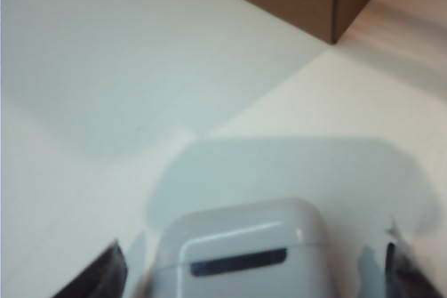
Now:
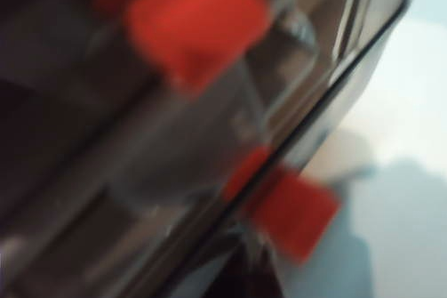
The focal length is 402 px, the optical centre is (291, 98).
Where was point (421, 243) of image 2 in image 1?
out of view
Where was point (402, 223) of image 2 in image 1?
out of view
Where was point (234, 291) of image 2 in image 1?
on the gripper
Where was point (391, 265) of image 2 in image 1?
out of view
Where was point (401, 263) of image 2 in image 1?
out of view
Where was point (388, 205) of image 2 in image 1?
out of view
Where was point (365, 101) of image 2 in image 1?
out of view
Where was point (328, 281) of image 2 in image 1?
out of view
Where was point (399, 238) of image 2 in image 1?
out of view
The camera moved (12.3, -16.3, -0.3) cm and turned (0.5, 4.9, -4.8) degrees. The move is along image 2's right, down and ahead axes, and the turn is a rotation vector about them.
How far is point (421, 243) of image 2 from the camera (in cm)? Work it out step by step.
In image 1: out of view, so can't triangulate
Depth by eye ≈ 20.9 cm
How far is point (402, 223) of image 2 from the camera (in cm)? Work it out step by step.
In image 1: out of view, so can't triangulate
Depth by eye ≈ 21.3 cm
